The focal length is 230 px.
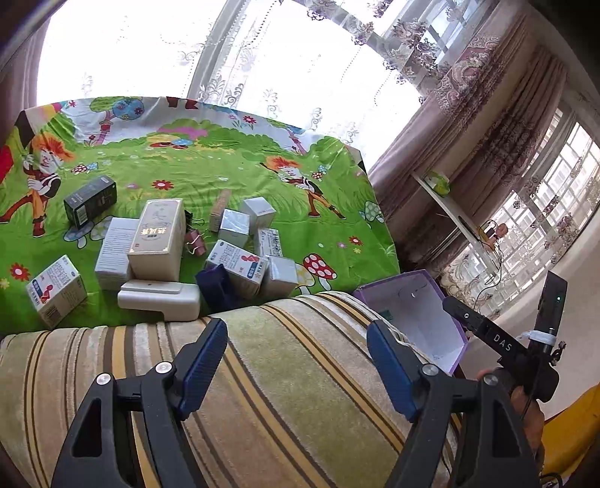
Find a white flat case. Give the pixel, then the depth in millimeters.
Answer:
(159, 297), 182 millimeters

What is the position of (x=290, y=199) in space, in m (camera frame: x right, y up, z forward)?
(-0.011, 0.129, 0.485)

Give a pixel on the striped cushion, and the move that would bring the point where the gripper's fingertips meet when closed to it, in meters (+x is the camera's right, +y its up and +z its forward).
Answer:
(282, 394), offset (-0.009, -0.055, 0.005)

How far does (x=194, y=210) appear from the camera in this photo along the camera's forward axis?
34.1cm

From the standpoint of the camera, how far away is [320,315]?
9.16 inches

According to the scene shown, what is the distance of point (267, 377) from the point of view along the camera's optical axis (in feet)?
0.480

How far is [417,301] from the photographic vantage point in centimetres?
57.3

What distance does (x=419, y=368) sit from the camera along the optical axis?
71 mm

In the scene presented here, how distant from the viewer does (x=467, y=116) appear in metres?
0.771

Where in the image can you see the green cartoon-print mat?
(225, 176)

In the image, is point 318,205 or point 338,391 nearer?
point 338,391

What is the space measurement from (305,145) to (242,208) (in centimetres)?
47.5

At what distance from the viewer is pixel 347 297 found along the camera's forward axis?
0.998ft

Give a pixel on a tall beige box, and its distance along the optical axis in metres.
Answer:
[158,232], 0.218 metres

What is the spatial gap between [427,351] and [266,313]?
53.2cm

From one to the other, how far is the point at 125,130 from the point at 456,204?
5.873 feet

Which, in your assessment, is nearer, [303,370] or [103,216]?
[303,370]

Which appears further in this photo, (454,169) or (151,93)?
(454,169)

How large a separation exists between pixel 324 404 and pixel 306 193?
468 millimetres

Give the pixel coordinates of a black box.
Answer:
(90,201)

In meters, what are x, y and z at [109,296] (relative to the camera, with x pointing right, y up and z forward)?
(-0.210, -0.042, 0.196)

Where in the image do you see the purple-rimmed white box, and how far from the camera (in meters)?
(428, 305), 0.548 meters

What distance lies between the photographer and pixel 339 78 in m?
0.674
